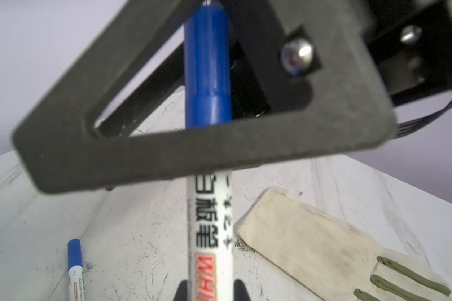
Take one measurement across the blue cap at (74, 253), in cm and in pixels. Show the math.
Real size: about 2.8 cm
Opposite edges: (73, 239), (75, 265)
Apparent size = sqrt((75 - 73)^2 + (265 - 239)^2) = 26 px
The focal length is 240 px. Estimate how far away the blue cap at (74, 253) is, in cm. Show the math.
Depth = focal length * real size / apparent size = 240 * 2.8 / 26 = 25.8 cm
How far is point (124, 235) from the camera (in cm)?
31.0
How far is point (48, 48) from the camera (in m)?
0.40
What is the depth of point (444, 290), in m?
0.30
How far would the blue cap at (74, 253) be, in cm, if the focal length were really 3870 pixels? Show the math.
Depth = focal length * real size / apparent size = 3870 * 2.8 / 26 = 416.8 cm
